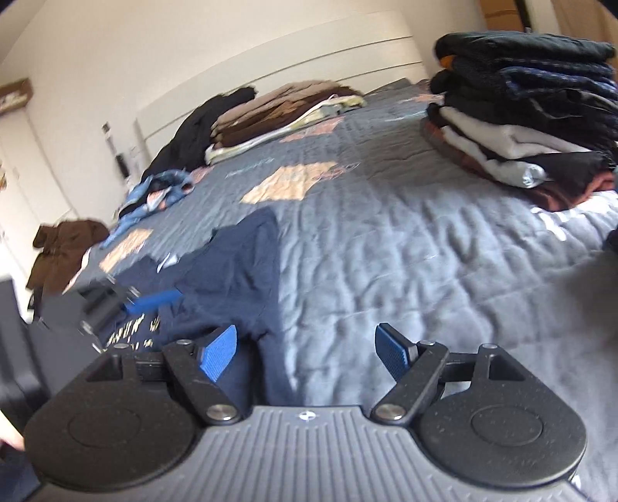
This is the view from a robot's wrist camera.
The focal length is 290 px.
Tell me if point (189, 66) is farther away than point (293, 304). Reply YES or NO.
YES
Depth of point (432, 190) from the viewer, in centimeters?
Approximately 37.3cm
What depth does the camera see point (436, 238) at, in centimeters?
Approximately 29.4cm
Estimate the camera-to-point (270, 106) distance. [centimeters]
Approximately 111.2cm
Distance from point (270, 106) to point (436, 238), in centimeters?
Approximately 107.9cm
